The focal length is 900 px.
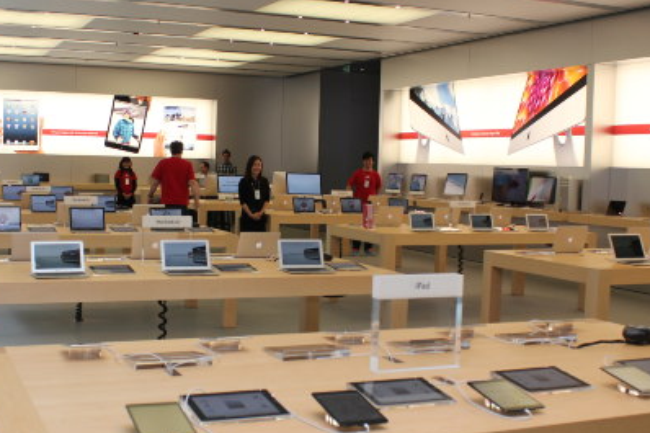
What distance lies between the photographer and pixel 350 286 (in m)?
5.39

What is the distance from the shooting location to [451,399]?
2391 mm

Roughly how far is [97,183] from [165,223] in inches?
458

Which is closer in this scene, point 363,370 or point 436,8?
point 363,370

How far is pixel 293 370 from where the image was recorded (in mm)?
2690

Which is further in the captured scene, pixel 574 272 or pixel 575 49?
pixel 575 49

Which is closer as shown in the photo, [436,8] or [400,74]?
[436,8]

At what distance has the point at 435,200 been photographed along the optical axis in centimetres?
1353

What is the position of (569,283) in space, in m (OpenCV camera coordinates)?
(2.85, 0.78, 10.66)

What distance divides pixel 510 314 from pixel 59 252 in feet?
15.3

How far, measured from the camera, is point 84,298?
4.77 meters

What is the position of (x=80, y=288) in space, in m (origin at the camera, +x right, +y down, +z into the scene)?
(-1.30, 0.38, 4.77)

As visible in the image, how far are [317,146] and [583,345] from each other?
52.1 feet

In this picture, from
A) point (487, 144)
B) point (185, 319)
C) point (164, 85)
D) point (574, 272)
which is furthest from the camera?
point (164, 85)

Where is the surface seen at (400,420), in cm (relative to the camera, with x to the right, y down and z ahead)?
(18, 50, 220)

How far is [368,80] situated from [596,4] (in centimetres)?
796

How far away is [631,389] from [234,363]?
115cm

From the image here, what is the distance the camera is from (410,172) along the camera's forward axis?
622 inches

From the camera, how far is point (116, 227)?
778 centimetres

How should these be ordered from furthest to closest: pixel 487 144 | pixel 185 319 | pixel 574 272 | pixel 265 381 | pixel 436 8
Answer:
pixel 487 144
pixel 436 8
pixel 185 319
pixel 574 272
pixel 265 381

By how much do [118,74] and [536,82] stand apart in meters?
9.50

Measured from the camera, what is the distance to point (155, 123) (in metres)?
19.7

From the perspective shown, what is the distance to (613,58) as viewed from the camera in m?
11.2
